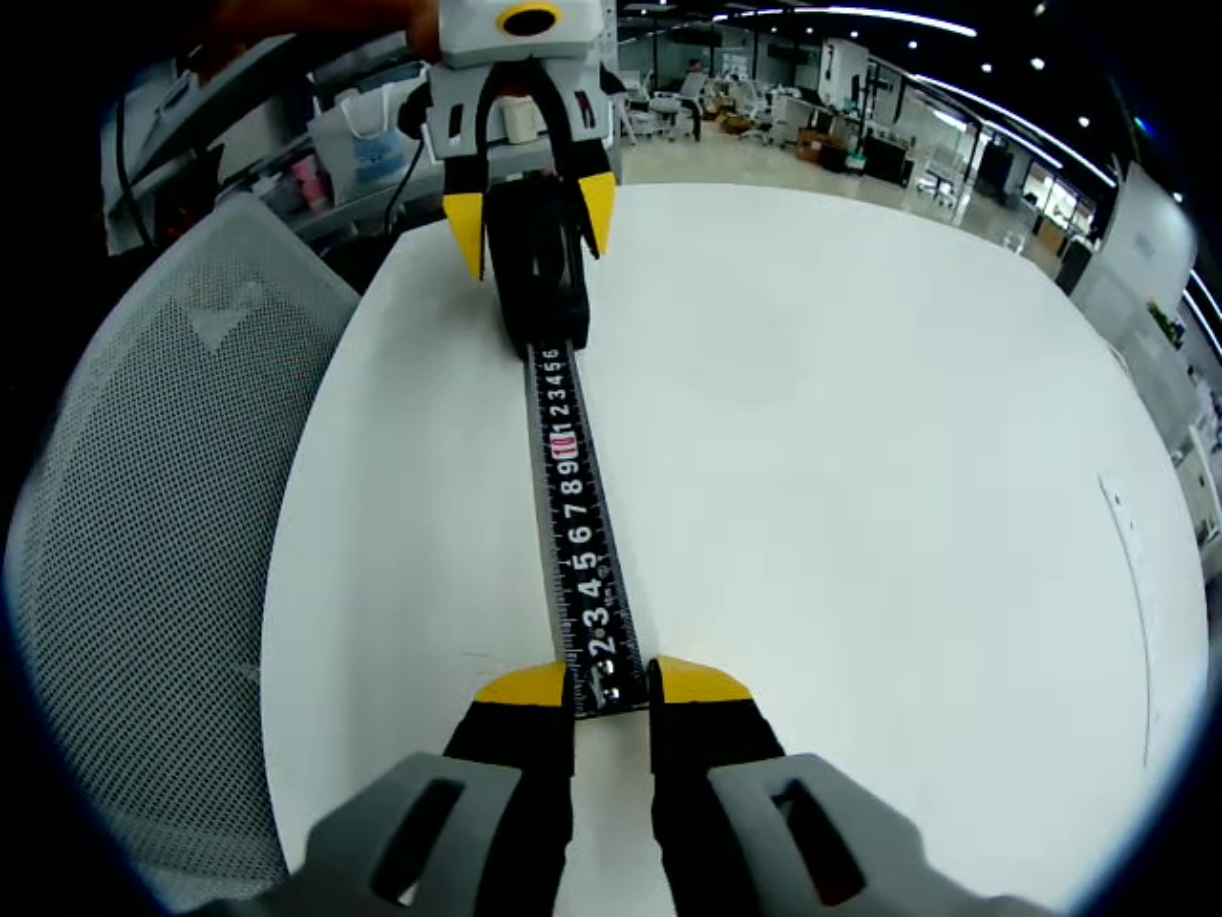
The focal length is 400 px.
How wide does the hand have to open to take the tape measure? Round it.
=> 1 in
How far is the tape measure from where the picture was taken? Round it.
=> 5 in
